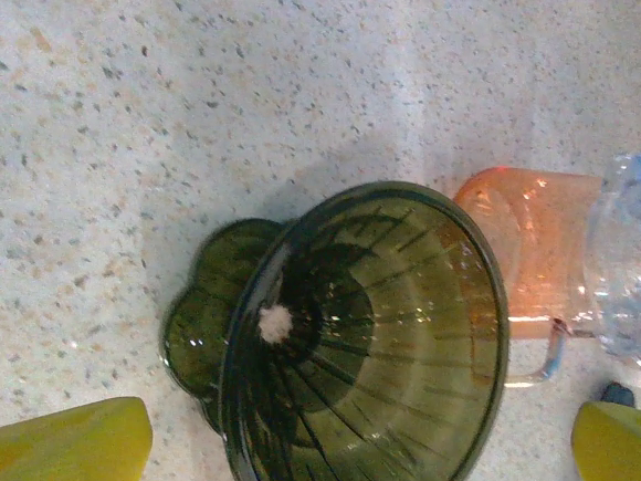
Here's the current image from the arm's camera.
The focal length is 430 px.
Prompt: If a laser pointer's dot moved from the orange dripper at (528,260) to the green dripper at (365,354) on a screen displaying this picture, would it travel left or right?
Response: left

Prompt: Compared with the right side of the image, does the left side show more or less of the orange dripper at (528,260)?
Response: less

